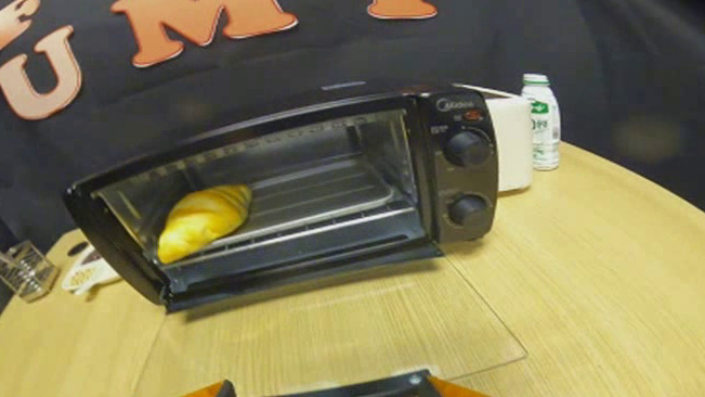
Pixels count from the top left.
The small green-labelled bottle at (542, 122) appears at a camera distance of 0.451m.
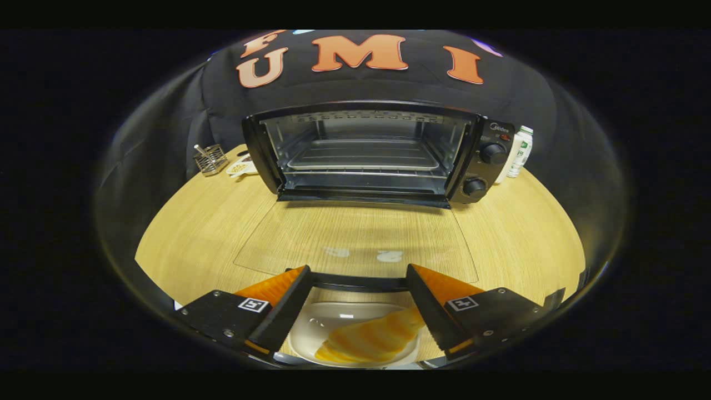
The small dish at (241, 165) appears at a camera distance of 0.433m.
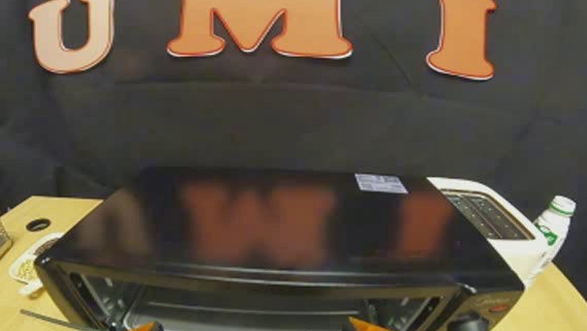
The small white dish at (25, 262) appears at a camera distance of 0.408m.
